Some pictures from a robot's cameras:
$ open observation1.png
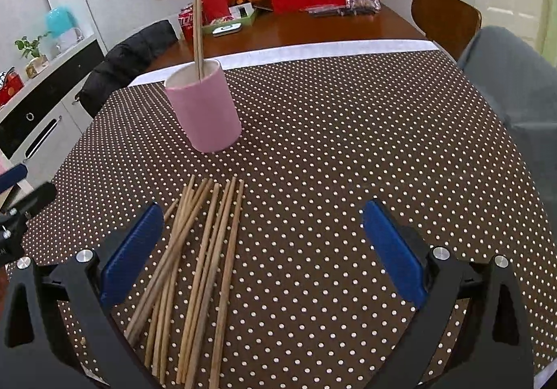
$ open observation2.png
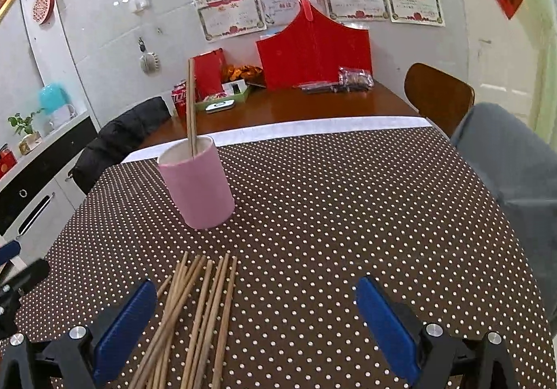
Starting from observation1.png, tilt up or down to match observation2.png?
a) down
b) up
b

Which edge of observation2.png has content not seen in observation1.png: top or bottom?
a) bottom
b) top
b

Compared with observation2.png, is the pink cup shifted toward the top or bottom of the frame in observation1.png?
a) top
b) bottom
a

